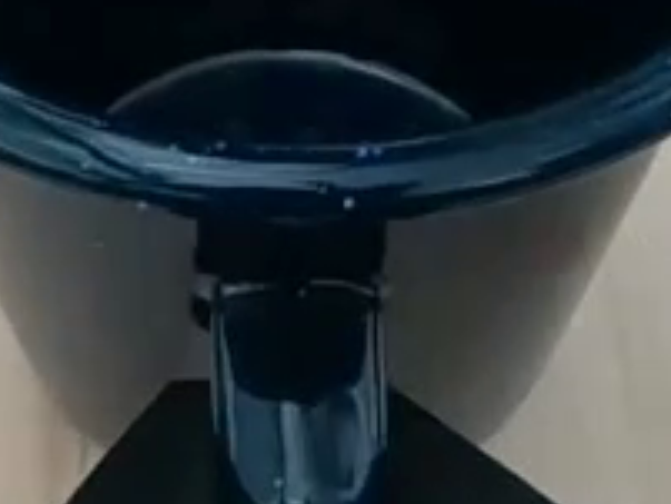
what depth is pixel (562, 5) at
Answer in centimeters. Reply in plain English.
Pixel (562, 5) has a depth from the camera of 15.6 cm.
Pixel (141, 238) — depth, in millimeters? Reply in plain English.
Measured from the camera, pixel (141, 238) is 89 mm away.
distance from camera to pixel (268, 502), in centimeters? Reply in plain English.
The range from the camera to pixel (268, 502) is 8.4 cm.
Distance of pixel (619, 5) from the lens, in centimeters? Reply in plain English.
In camera coordinates, pixel (619, 5) has a depth of 14.4 cm.
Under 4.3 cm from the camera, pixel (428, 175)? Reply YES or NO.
NO
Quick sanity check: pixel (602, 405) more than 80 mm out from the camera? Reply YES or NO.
YES
